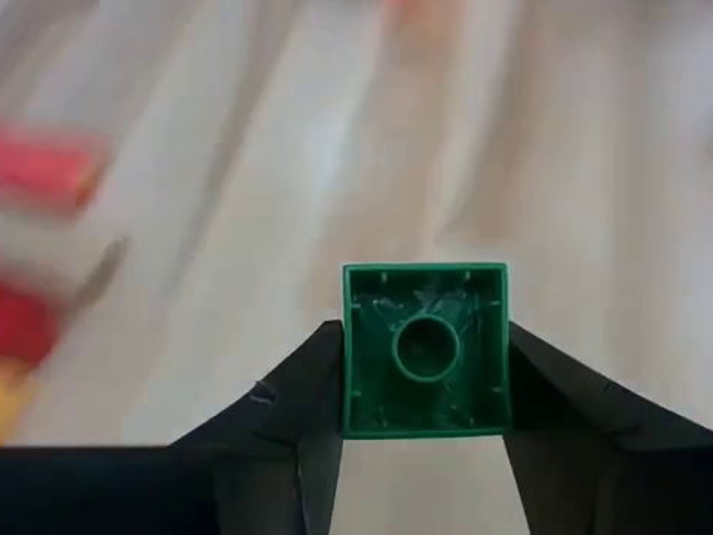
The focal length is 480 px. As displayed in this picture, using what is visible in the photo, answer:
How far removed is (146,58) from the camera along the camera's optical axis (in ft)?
0.682

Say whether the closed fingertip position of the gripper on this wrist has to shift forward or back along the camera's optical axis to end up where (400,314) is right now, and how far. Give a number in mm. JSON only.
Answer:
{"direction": "back", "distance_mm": 17}

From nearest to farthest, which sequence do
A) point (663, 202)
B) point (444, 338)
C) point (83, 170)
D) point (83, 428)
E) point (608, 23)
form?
point (444, 338), point (83, 428), point (83, 170), point (663, 202), point (608, 23)

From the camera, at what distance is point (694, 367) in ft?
0.620

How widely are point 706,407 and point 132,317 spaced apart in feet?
0.725

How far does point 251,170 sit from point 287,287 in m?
0.051

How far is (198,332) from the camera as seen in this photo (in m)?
0.173

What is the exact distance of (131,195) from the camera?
0.187m

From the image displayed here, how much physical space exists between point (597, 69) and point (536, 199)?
0.291ft

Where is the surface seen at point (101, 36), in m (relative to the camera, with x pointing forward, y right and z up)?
(0.209, -0.108, 0.098)

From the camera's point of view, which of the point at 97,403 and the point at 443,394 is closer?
the point at 443,394

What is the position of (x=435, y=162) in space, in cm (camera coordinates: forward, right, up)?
(20.7, 3.5, 4.5)

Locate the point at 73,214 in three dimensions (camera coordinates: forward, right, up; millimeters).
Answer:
(181, -103, 19)

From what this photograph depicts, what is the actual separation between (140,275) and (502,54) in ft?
0.631

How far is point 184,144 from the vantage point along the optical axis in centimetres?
19.6

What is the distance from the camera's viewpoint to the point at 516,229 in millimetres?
201

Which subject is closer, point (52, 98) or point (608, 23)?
point (52, 98)

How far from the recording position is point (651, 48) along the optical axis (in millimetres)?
247

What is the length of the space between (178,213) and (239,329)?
0.167 feet

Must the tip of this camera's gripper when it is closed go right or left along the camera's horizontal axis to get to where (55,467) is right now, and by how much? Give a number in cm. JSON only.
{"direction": "left", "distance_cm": 3.8}

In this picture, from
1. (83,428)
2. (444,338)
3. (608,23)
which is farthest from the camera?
(608,23)

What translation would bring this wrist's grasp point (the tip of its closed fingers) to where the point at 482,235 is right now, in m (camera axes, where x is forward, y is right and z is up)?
(0.090, 0.036, 0.031)

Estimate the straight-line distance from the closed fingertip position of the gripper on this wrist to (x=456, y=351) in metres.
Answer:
0.024

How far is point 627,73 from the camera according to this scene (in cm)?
23.9

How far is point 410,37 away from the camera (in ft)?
0.751

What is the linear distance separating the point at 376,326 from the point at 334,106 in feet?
0.478

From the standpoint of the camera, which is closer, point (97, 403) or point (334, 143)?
point (97, 403)
